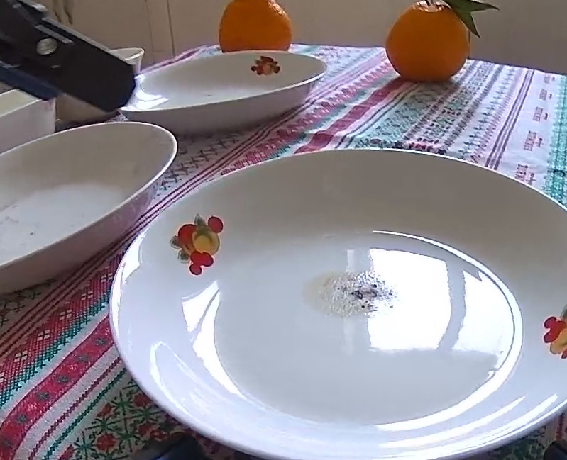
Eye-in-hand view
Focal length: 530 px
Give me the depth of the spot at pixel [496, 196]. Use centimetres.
It's roughly 22cm from the lens.
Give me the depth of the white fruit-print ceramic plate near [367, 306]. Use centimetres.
It's roughly 20cm from the lens.
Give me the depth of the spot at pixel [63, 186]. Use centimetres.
It's roughly 34cm from the lens.
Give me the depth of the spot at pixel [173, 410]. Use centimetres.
It's roughly 11cm from the lens.
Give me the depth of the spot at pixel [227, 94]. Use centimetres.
It's roughly 48cm from the lens.
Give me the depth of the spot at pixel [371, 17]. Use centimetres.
It's roughly 117cm from the lens.
